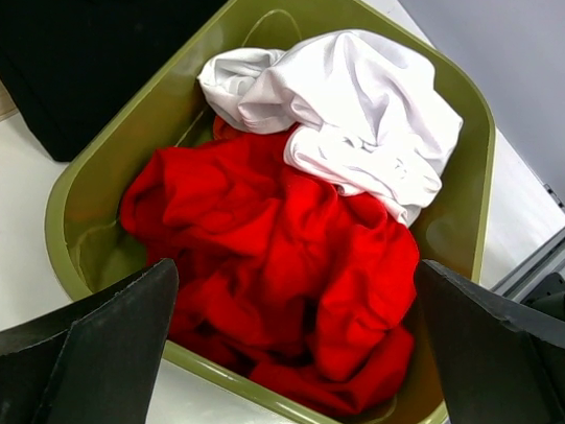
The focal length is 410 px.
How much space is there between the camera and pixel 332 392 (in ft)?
0.89

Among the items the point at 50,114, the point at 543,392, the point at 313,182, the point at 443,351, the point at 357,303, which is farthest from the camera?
the point at 50,114

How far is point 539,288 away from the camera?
0.55 m

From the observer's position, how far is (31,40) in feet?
1.20

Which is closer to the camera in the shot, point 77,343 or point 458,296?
point 77,343

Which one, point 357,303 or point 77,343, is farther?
point 357,303

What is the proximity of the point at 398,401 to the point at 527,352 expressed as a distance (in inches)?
9.14

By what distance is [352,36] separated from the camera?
0.33 m

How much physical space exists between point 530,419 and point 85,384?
0.303ft

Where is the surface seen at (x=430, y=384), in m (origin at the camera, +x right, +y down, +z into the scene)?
(0.100, 0.116, 0.265)

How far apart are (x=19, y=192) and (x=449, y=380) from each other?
398 millimetres

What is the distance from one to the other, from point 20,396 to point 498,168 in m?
0.71

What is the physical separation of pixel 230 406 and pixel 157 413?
0.06 metres

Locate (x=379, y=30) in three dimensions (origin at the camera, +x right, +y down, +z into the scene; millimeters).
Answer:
(101, -188, 420)

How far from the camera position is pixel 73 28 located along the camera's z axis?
1.278 feet

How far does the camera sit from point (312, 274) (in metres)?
0.26

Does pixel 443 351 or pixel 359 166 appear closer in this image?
pixel 443 351

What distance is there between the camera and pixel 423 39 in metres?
0.76

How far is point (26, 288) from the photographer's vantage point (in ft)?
1.14

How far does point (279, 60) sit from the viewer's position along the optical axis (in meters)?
0.33

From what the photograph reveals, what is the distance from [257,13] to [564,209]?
0.63 m

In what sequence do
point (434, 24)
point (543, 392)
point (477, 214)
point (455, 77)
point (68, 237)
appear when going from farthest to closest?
point (434, 24)
point (455, 77)
point (477, 214)
point (68, 237)
point (543, 392)

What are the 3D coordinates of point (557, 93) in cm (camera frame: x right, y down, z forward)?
(47.2, -20.4, 67.2)
